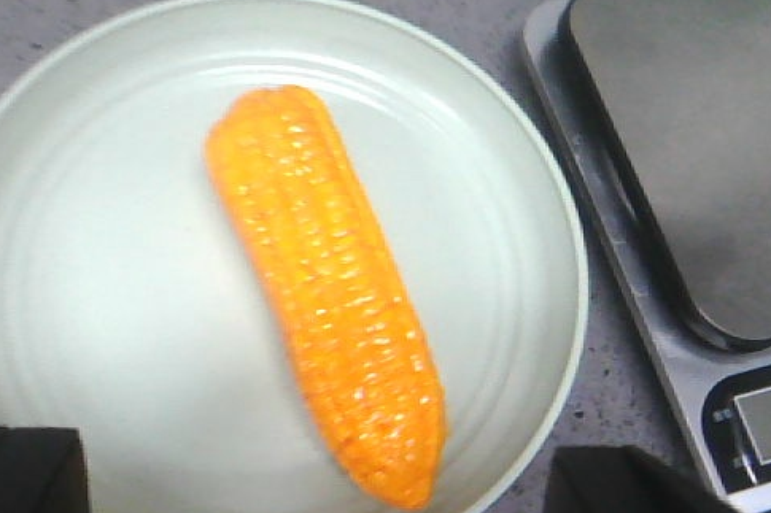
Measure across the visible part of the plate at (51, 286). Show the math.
Real size ≈ 19.4 cm
Edge pixels: (23, 76), (497, 497)
Size in the image = sqrt((497 - 23)^2 + (497 - 76)^2) = 634 px
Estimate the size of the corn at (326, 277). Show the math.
Real size ≈ 13.5 cm
Edge pixels: (249, 93), (424, 507)
Size in the image = sqrt((424 - 249)^2 + (507 - 93)^2) = 449 px
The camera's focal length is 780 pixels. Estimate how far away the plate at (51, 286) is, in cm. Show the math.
Depth = focal length * real size / size in the image = 780 * 19.4 / 634 = 23.9 cm
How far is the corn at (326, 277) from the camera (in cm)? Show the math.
Depth = focal length * real size / size in the image = 780 * 13.5 / 449 = 23.5 cm
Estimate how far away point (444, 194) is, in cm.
27.6
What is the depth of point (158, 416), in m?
0.237
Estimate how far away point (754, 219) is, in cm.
25.6
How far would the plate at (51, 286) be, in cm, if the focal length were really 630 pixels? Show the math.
Depth = focal length * real size / size in the image = 630 * 19.4 / 634 = 19.3 cm
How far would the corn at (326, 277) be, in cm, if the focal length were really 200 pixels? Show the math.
Depth = focal length * real size / size in the image = 200 * 13.5 / 449 = 6.0 cm
